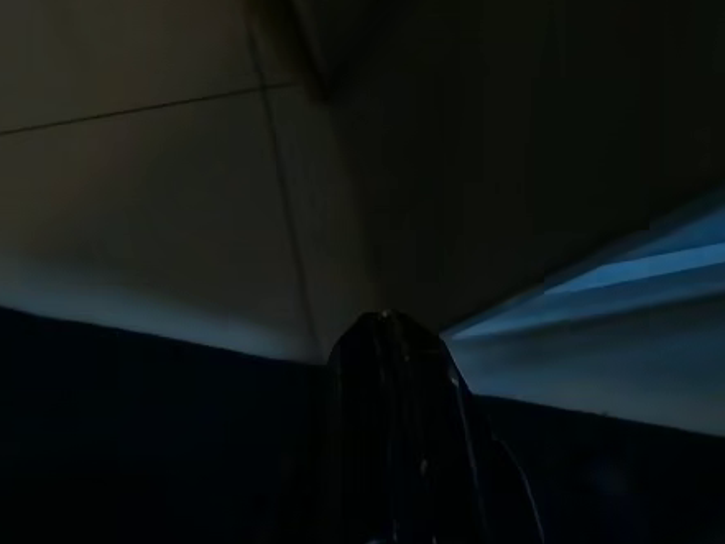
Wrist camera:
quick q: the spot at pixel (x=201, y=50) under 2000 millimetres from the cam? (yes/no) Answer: yes
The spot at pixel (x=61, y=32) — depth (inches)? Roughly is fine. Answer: Maybe 29 inches.
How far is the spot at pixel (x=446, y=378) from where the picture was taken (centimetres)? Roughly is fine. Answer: The spot at pixel (x=446, y=378) sits about 8 centimetres away.
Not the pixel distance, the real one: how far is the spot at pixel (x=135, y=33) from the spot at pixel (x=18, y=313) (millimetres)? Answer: Around 335 millimetres, point to point.
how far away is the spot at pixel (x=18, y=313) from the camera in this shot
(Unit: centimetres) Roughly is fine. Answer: Close to 65 centimetres.
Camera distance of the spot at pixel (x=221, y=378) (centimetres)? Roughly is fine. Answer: The spot at pixel (x=221, y=378) sits about 65 centimetres away.
